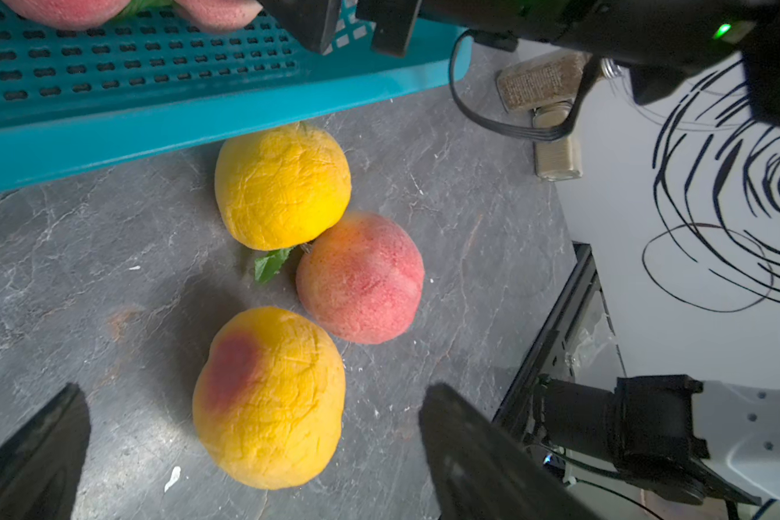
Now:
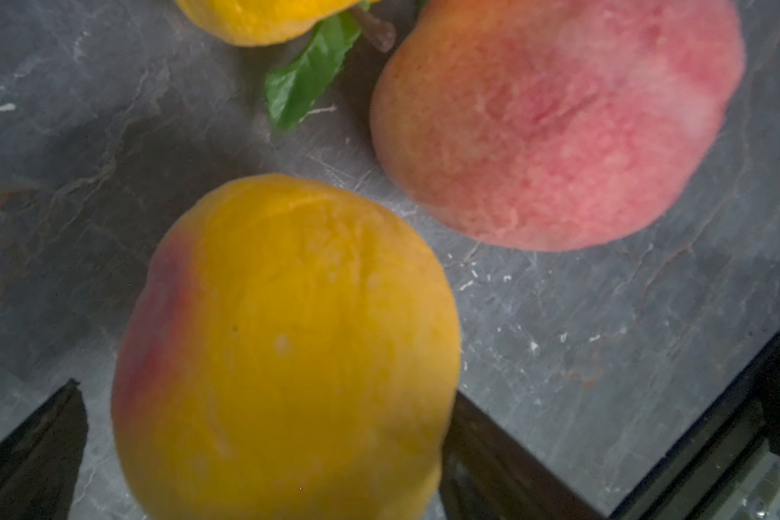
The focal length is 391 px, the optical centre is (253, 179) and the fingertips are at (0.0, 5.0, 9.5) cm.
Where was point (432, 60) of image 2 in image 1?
[325, 259]
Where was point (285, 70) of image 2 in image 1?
[264, 256]
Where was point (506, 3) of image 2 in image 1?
[351, 242]
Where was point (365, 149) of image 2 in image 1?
[293, 294]
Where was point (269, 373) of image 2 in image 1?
[292, 378]
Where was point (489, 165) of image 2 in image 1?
[348, 304]
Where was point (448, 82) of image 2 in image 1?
[332, 270]
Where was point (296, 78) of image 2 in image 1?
[268, 260]
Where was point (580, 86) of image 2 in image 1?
[374, 277]
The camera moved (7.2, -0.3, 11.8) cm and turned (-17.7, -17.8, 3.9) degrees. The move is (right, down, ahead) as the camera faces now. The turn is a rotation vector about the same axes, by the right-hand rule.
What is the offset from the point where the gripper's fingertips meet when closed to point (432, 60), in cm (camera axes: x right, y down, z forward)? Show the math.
In image 1: (325, 259)
Lens distortion: small, but non-square pixels can throw off triangulation
Depth ≈ 9.7 cm
Right of the camera = (x - centre x) × depth / focal length = (432 - 253) × 9.7 / 391 = 4.4 cm
Down from the camera = (y - centre y) × depth / focal length = (60 - 179) × 9.7 / 391 = -3.0 cm
Offset = (right, down, depth) - fingertips = (4.4, -3.0, 9.7) - (0.0, 5.0, 9.5) = (4.4, -8.0, 0.2) cm
Would the fingertips close on that exact spot? no
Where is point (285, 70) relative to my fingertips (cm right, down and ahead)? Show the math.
In image 1: (264, 256)
Lens distortion: small
Without the rotation = (264, 256) rotated by (17.7, 17.8, -3.9) degrees = (392, 129)
Shift in x = 392 - 285 = 107 px
Pixels from centre = 392 - 253 = 139 px
Depth = (focal length × move right - pixels from centre × move ahead) / shift = (391 × 7.2 - 139 × 11.8) / 107 = (2815.2 - 1640.2) / 107 = 1175 / 107 = 11.0 cm
Right of the camera ≈ 0.9 cm
Down from the camera ≈ -2.9 cm
Offset = (right, down, depth) - fingertips = (0.9, -2.9, 11.0) - (0.0, 5.0, 9.5) = (0.9, -7.9, 1.5) cm
Would the fingertips close on that exact spot? no
